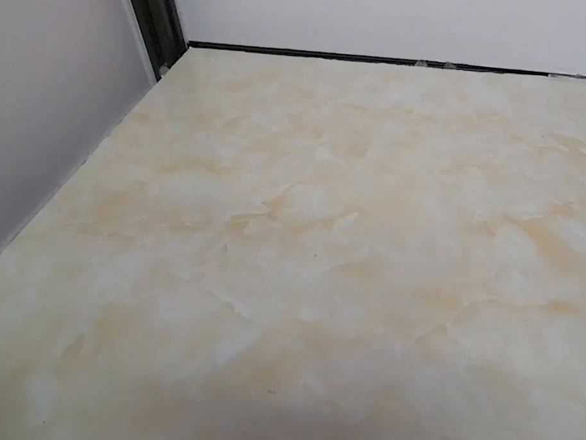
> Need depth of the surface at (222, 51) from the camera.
42.3 cm
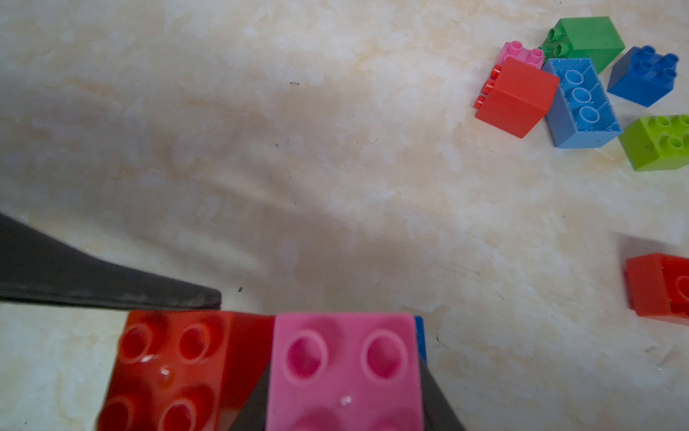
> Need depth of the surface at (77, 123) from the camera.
22.3 cm
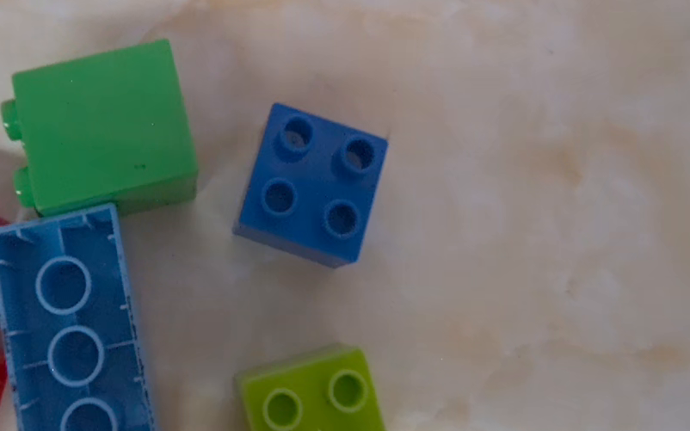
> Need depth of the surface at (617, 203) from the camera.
19.7 cm
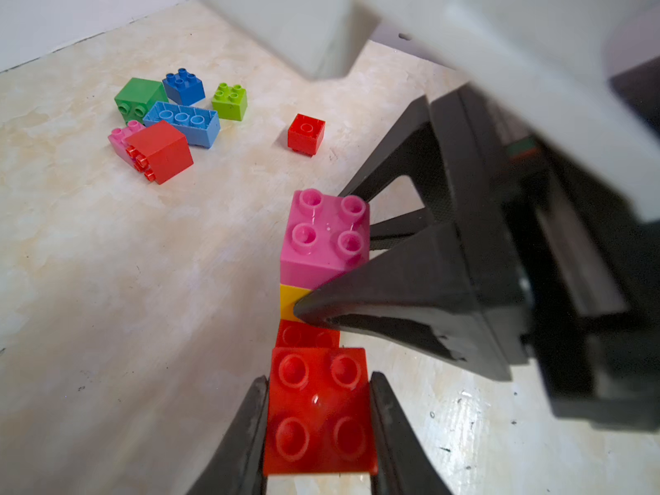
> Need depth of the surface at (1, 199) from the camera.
21.2 cm
